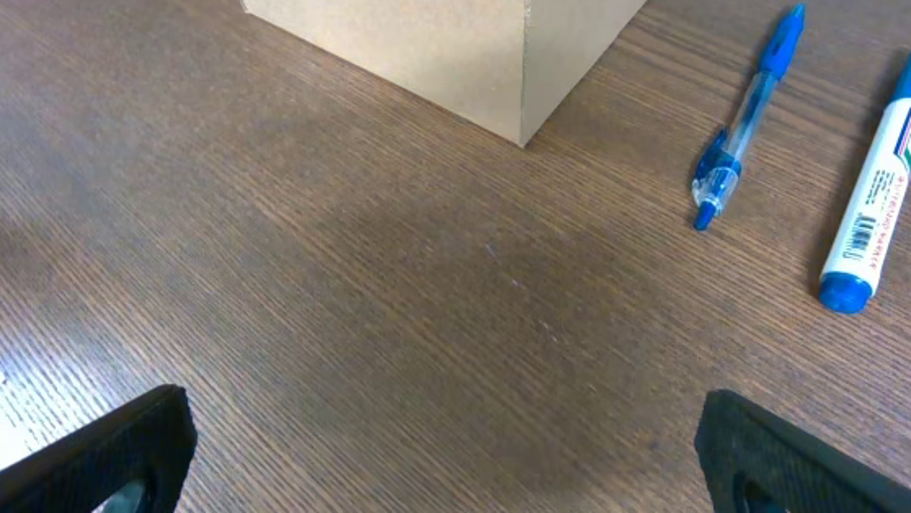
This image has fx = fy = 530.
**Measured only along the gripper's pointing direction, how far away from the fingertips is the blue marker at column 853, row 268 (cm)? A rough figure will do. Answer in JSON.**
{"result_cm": 8}

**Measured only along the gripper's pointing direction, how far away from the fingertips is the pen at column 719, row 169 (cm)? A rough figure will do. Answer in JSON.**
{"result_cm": 13}

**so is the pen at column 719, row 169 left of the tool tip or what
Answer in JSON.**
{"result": false}

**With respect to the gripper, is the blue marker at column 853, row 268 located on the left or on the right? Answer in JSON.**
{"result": "right"}

